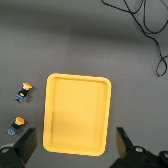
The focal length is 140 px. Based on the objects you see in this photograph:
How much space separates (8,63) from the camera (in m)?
0.589

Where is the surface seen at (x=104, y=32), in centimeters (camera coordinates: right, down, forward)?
(8.5, -21.9, 57.2)

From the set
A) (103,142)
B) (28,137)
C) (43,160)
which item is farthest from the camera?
(43,160)

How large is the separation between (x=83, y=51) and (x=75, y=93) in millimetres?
182

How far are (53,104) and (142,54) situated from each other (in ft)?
1.439

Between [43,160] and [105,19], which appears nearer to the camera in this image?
[105,19]

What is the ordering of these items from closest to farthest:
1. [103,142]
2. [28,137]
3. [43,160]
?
[28,137], [103,142], [43,160]

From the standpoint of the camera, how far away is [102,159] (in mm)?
599

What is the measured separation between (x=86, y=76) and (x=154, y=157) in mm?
461

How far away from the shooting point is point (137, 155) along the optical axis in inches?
3.81

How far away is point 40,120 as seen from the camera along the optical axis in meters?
0.598

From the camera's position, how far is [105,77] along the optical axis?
581 mm

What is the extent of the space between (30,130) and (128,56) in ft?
1.719

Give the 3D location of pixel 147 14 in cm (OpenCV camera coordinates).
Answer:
(26.5, -29.0, 56.4)

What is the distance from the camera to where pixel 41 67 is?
58.6cm

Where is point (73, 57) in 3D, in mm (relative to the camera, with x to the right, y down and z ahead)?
(-46, -113, 580)

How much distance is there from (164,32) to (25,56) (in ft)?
1.964

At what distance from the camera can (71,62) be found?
581 mm

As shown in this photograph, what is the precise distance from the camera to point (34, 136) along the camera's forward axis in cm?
14.6

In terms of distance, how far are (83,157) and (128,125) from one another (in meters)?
0.244

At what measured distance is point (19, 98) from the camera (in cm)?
56.1

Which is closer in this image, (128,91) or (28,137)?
(28,137)
